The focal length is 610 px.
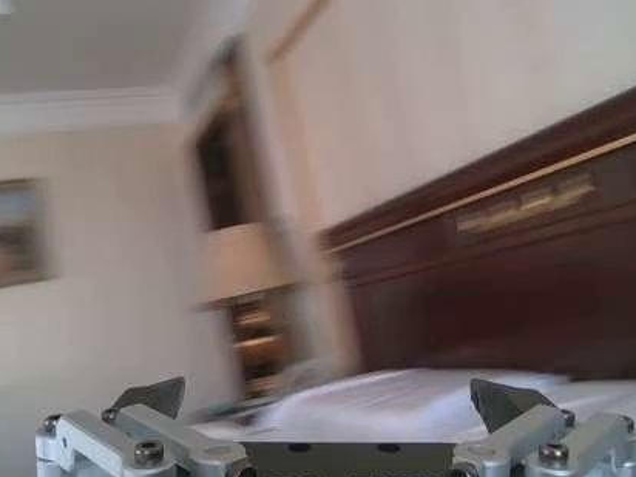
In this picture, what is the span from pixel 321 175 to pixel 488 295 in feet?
3.08

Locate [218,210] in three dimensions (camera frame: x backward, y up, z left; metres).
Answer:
(-3.626, 0.166, 0.599)

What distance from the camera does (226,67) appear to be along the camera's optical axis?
9.497 feet

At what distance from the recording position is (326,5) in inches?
81.50

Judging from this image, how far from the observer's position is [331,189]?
2218mm

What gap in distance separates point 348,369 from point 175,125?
87.84 inches

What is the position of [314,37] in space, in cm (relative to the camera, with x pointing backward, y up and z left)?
(-218.1, 71.9, 1.5)

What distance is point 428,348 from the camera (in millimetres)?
1783

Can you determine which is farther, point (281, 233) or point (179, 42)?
point (179, 42)

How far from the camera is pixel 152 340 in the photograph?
3517 mm

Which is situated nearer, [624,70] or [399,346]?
[624,70]

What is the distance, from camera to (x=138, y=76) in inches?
140.88

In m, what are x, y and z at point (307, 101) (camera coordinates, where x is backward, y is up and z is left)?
(-2.289, 0.516, 0.039)

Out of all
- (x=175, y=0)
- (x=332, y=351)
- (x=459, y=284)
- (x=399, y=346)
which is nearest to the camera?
(x=459, y=284)

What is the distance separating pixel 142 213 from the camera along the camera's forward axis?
3636mm

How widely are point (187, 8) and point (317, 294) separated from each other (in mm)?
1584

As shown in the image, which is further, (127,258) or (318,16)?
(127,258)

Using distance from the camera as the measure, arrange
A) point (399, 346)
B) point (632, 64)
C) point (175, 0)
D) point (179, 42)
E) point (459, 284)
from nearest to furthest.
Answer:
point (632, 64), point (459, 284), point (399, 346), point (175, 0), point (179, 42)

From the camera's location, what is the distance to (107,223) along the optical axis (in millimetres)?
3538

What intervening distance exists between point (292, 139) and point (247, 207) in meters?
0.61

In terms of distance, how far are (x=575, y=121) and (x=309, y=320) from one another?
157.3 centimetres

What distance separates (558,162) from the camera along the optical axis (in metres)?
1.25

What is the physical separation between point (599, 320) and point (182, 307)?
2779 mm
